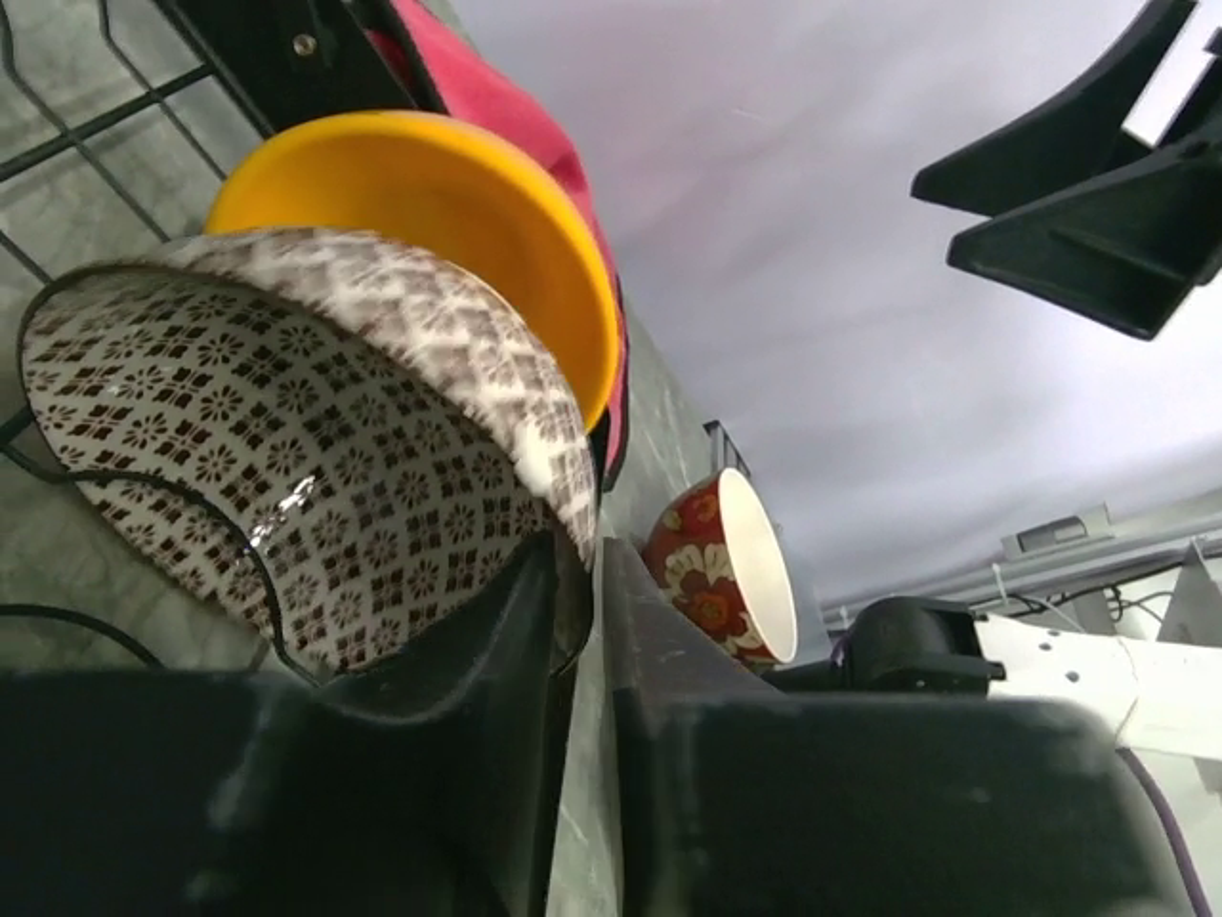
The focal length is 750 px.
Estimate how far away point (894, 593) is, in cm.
85.5
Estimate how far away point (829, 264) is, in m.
0.601
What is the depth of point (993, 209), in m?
0.352
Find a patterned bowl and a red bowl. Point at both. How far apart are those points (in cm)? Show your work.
Patterned bowl: pixel (358, 428), depth ≈ 17.7 cm
Red bowl: pixel (715, 558), depth ≈ 38.8 cm
Difference across the image ≈ 12.8 cm
Depth difference = 38.8 − 17.7 = 21.1 cm
Distance = √(difference across the image² + depth difference²) = √(12.8² + 21.1²) = 24.7 cm
